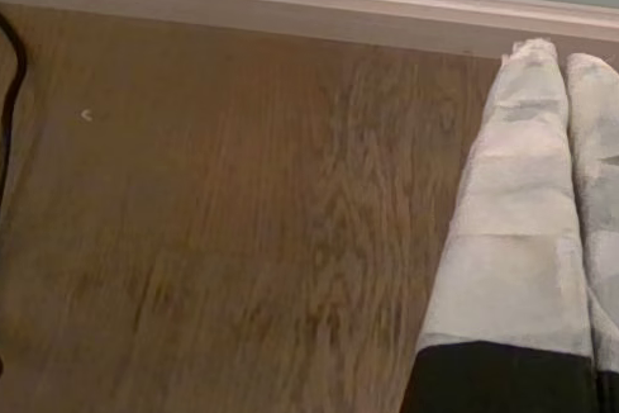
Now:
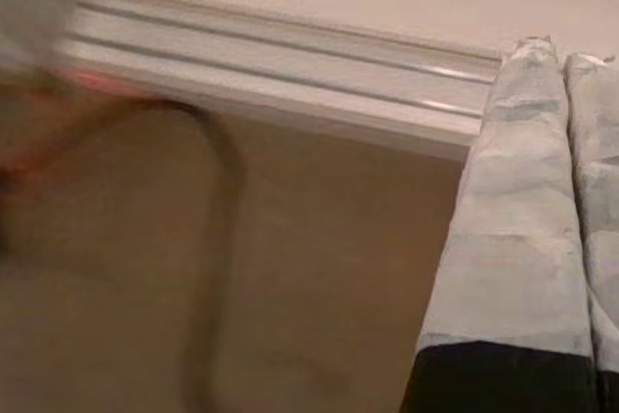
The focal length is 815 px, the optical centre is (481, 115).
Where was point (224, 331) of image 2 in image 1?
[8, 248]
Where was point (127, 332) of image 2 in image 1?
out of view
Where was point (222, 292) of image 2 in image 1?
[4, 202]
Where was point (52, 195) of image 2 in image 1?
out of view
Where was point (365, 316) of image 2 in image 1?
[189, 215]
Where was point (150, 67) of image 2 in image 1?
out of view
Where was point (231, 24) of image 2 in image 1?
out of view
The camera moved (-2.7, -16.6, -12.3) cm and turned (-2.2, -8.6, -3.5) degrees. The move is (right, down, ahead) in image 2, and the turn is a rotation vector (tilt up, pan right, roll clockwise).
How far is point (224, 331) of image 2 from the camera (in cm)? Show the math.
Match in image 1: (8, 248)
Lens distortion: small
Corrected for the turn = (8, 248) rotated by (2.2, 8.6, 3.5) degrees = (156, 184)
Disparity in y = 184 - 331 = -147 px
Pixels from centre = 184 - 115 = 69 px
Depth = (focal length * move down - pixels from centre * move ahead) / disparity = (815 * (-16.6) - 69 * (-12.3)) / (-147) = (-13529 - (-848.7)) / (-147) = -12680.3 / (-147) = 86.3 cm
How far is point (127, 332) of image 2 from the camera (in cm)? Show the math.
Match in image 1: out of view, so can't triangulate
Depth: about 87.4 cm
